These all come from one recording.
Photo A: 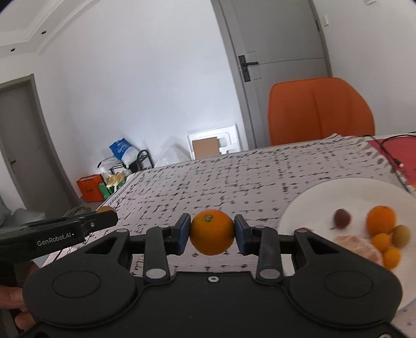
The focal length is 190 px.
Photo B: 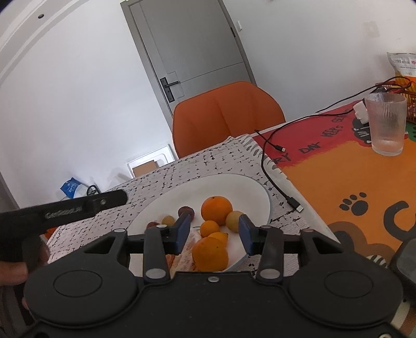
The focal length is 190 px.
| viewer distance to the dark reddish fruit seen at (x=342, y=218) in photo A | 19.5 cm. |
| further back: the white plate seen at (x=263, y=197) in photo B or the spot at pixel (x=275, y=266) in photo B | The white plate seen at (x=263, y=197) in photo B. |
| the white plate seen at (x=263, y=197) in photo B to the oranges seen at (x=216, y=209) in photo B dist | 6.0 cm. |
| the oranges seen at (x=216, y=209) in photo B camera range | 24.2 cm. |
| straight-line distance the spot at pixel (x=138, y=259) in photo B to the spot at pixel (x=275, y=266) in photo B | 19.7 cm. |
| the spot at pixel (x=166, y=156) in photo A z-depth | 174.8 cm. |
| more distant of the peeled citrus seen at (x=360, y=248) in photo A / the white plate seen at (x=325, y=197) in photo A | The white plate. |
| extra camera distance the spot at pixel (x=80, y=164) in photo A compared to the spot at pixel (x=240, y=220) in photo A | 208.6 cm. |
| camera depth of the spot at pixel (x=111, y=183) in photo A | 197.1 cm. |
